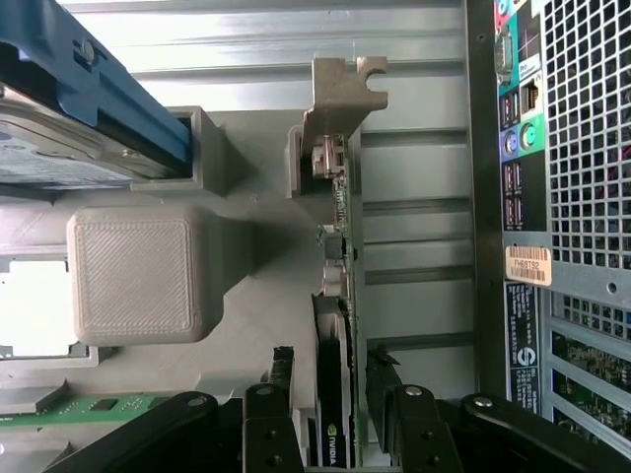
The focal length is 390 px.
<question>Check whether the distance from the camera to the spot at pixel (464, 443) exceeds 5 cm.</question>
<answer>Yes.</answer>
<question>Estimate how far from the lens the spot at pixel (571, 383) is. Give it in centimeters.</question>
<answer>The camera is 19.0 cm from the spot at pixel (571, 383).</answer>
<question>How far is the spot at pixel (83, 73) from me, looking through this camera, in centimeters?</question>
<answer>The depth is 8.9 cm.</answer>
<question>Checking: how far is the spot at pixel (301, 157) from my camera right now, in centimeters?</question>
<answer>I'd say 18.3 cm.</answer>
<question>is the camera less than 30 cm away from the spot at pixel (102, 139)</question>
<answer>Yes.</answer>
